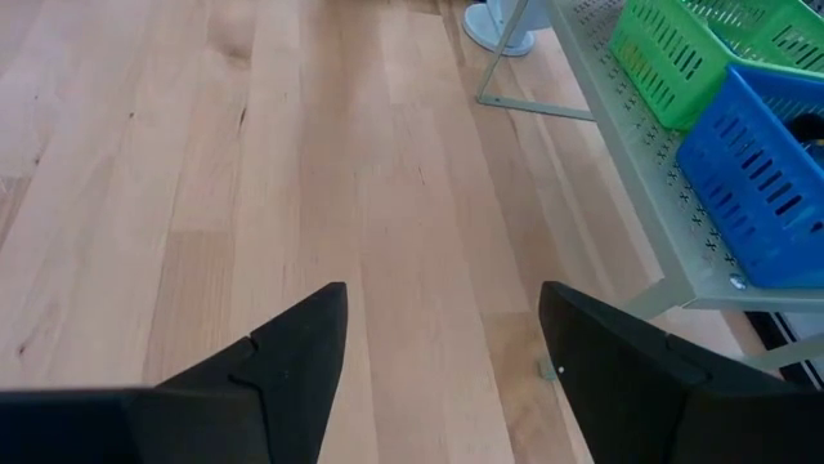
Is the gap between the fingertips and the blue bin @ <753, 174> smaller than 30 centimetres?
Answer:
Yes.
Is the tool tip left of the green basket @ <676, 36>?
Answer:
Yes.
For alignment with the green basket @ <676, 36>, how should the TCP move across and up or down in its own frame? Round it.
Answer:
The gripper should go 6 inches to the right and 3 inches up.
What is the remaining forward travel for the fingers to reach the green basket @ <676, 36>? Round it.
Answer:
Something like 7 inches.
